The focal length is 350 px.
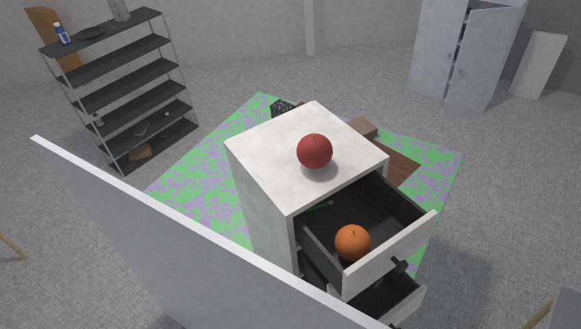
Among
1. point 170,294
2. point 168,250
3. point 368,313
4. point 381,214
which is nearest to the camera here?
point 381,214

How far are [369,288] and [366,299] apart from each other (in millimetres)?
31

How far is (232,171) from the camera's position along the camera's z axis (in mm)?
872

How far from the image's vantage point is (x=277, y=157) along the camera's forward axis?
2.502ft

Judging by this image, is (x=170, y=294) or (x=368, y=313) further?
(x=170, y=294)

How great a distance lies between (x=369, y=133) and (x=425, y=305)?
37.37 inches

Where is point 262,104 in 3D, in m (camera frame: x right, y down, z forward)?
(-0.143, -0.302, 1.773)

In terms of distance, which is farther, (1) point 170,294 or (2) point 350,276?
(1) point 170,294

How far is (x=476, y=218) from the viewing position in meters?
2.117

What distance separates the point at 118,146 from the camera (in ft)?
8.364

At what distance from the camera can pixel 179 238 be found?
32.20 inches

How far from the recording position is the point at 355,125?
153.0 cm

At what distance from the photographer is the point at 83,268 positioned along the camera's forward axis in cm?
208.1

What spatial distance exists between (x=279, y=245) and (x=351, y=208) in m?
0.184

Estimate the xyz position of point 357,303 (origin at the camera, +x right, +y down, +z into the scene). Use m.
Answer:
(0.169, 0.349, 0.882)

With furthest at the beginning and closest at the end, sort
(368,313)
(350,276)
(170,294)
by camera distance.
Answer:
(170,294), (368,313), (350,276)

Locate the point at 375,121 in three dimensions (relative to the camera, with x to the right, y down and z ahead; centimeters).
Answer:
(68.9, -34.6, 284.6)

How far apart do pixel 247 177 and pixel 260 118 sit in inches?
37.95

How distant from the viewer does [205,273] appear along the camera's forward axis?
2.934 ft

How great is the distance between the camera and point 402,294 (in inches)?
35.08

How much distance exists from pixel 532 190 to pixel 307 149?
2169 mm

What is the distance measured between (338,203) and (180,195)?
0.784 m
